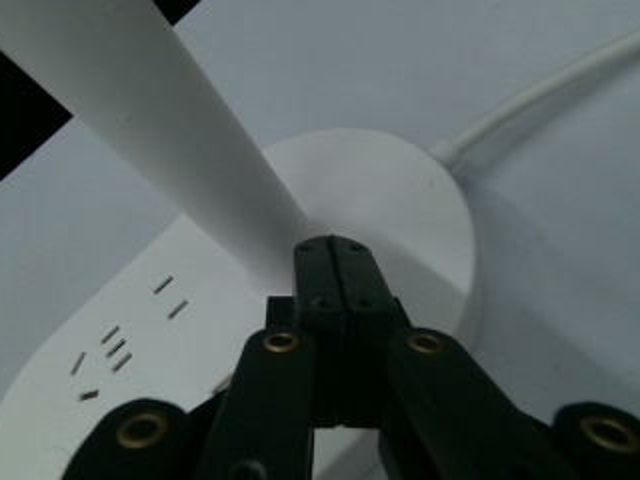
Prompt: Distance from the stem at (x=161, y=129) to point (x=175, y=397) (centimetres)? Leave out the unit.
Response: 7.9

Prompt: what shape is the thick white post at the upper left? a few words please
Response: a long, straight cylinder

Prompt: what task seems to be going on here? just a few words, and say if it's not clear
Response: not clear, gripper is just over a white base

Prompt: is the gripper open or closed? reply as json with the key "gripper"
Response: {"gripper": "closed"}

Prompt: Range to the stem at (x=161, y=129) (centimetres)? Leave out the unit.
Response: 7.3

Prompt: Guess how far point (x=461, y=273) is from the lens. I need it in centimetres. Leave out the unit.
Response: 10.8

